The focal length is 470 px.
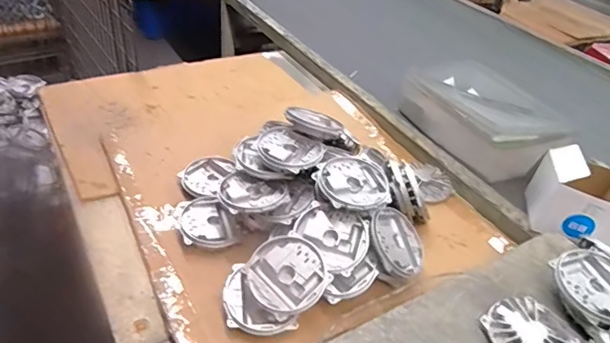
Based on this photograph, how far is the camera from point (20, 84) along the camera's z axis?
5.332 feet

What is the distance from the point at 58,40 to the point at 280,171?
2264 mm

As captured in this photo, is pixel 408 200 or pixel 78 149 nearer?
pixel 408 200

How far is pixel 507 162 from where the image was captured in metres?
0.939

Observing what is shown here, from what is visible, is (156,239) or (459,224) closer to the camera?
(156,239)

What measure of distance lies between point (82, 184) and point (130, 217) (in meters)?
0.136

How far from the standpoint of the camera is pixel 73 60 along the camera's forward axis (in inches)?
85.75

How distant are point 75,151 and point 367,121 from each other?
0.628 m

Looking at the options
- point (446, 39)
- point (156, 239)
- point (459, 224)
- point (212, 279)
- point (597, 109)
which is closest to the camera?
point (212, 279)

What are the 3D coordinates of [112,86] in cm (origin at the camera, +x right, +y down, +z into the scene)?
(-45.5, -20.2, 109.8)

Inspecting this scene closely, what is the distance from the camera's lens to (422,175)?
917 mm

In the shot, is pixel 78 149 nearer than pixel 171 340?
No

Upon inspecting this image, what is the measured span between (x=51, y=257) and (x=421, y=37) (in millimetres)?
1416

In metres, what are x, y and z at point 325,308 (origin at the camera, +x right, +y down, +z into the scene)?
(0.028, 0.191, 0.650)

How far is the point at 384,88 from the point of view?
1.703m

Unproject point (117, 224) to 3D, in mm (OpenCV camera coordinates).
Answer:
(-305, 87, 756)

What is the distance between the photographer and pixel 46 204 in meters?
1.383

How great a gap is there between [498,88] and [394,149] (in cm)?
62.1

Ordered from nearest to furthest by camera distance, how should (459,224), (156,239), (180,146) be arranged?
(156,239), (459,224), (180,146)

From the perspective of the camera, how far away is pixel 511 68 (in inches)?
58.58

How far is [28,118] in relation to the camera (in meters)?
1.465

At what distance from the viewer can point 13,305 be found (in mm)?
1369

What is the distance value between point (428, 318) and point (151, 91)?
837 millimetres
